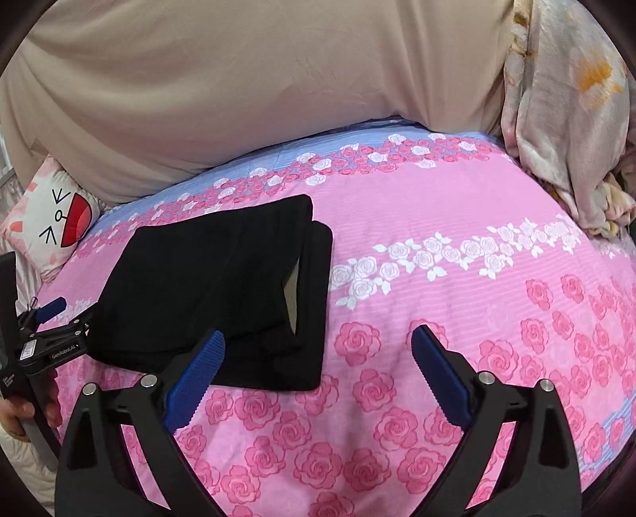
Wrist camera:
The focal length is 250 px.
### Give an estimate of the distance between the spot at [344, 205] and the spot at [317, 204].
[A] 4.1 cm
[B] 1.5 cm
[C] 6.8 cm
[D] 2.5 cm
A

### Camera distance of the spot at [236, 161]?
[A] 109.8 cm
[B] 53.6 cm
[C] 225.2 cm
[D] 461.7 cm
B

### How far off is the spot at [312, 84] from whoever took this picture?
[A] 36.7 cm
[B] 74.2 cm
A

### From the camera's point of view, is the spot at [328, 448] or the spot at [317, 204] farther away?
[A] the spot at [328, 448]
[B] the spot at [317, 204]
B

